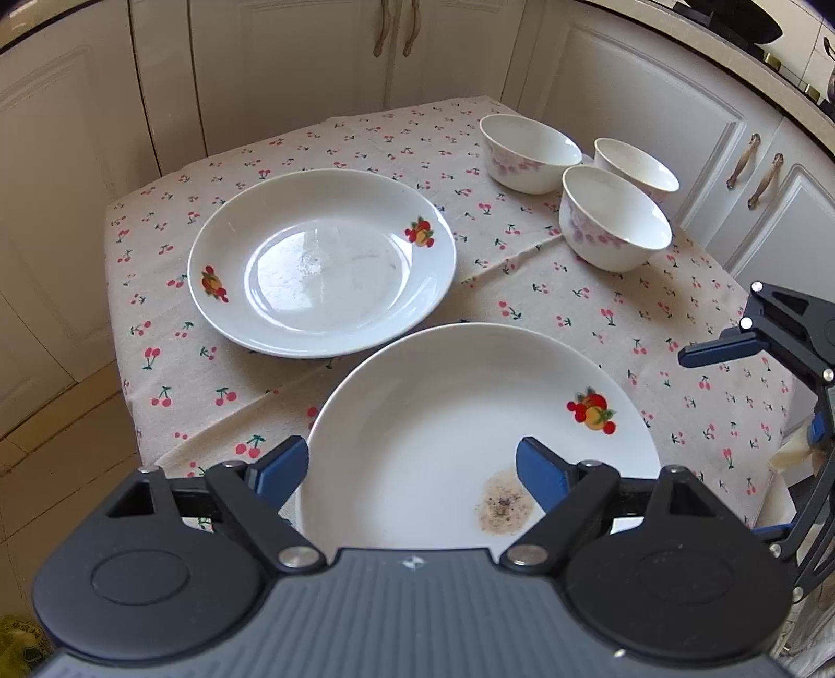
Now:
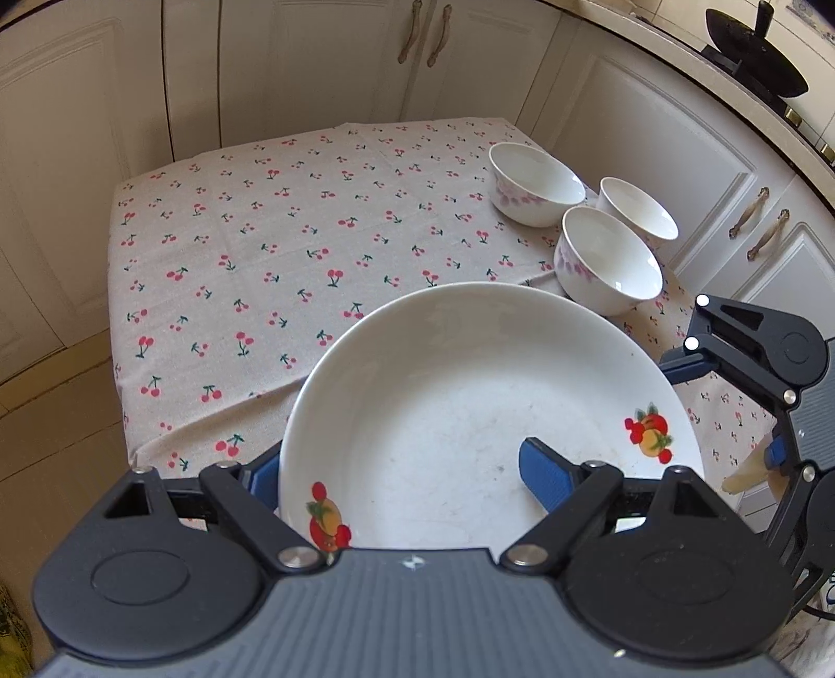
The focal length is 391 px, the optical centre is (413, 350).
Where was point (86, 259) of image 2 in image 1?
[86, 290]
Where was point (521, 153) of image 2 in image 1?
[511, 124]
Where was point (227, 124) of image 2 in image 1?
[210, 134]
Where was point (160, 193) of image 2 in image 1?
[152, 207]
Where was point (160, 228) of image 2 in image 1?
[156, 240]
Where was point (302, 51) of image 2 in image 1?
[277, 56]
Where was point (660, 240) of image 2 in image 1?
[662, 193]
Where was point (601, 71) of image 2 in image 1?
[577, 39]
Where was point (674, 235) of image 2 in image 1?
[674, 187]
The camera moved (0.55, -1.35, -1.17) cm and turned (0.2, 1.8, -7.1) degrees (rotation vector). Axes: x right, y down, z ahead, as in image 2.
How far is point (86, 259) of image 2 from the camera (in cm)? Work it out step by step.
Same point in image 1: (86, 290)
Lens distortion: too large to triangulate
Depth ≈ 51.5 cm
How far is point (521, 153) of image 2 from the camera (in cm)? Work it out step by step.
Same point in image 1: (511, 124)
Lens distortion: too large to triangulate
Depth ≈ 37.9 cm
